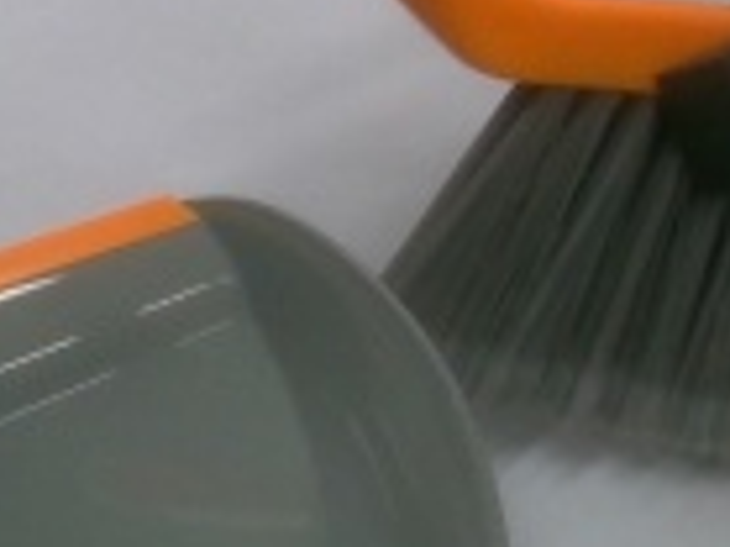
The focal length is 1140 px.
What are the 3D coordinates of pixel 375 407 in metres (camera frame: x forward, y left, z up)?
(0.197, -0.002, -0.023)

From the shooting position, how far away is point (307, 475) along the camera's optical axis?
20.1 centimetres

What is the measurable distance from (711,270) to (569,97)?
0.135 feet

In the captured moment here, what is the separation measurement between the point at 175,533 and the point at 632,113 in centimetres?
10.6

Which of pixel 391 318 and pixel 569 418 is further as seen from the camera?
pixel 569 418

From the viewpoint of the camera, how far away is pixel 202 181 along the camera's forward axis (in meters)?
0.261

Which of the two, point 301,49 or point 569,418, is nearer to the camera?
point 569,418

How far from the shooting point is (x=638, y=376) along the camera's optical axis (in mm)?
214

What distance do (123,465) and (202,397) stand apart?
0.020m

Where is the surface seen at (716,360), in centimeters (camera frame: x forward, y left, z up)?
(21.2, -6.5, -1.6)

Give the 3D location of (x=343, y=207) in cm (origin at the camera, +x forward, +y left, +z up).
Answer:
(26.0, 0.5, 1.5)

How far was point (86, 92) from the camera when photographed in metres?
0.281

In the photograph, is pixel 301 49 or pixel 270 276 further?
pixel 301 49

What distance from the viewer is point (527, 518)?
204 millimetres

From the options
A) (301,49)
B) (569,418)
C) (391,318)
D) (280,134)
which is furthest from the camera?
(301,49)

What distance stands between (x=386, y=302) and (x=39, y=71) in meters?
0.135

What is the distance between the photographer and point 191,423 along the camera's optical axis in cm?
20.6

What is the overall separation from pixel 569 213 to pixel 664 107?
0.026m

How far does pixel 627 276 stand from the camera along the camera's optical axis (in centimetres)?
20.7

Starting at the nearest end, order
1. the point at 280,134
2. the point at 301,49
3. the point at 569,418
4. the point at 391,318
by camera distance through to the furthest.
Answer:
the point at 391,318 → the point at 569,418 → the point at 280,134 → the point at 301,49

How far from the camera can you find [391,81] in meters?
0.303

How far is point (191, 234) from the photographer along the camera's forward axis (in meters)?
0.236

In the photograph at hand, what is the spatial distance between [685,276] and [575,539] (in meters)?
0.051
